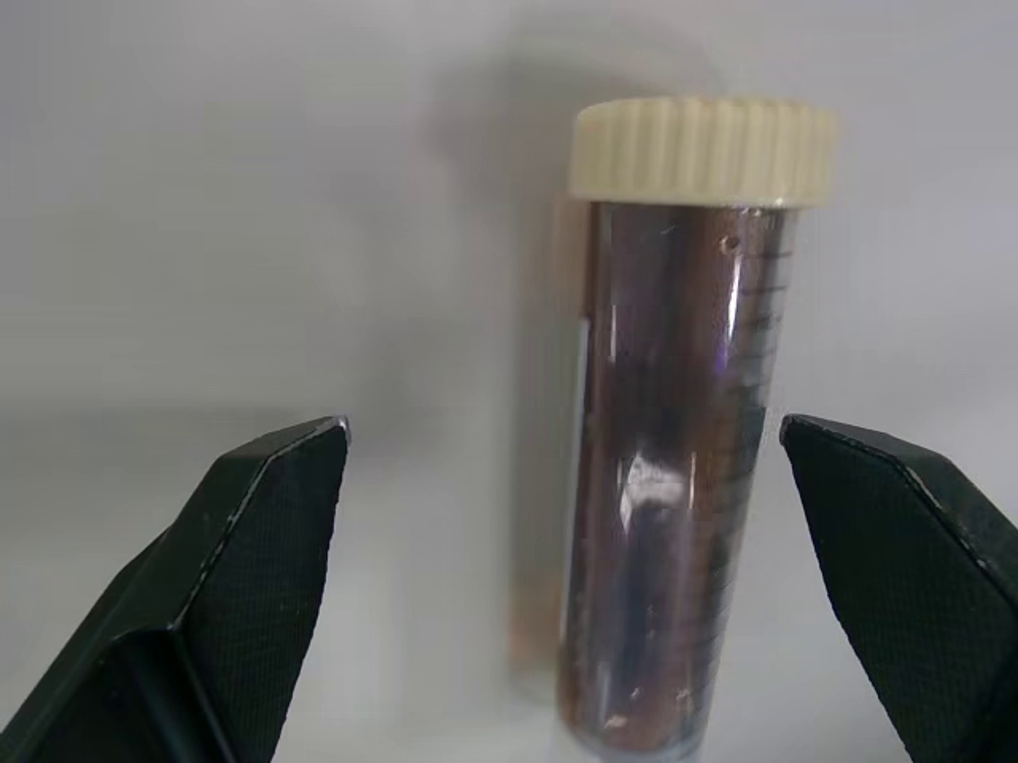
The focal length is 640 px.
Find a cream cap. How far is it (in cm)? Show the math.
Position in the image: (729, 151)
Endpoints: (574, 148), (833, 155)
Apparent size = √((833 − 574)² + (155 − 148)²) = 259 px
Actual size ≈ 3.5 cm
Depth = focal length × actual size ÷ apparent size = 640 × 3.5 ÷ 259 = 8.6 cm
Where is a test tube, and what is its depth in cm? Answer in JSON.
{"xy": [694, 183], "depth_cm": 8.3}
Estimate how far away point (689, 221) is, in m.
0.086
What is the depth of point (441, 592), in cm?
12.5
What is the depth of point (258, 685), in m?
0.067
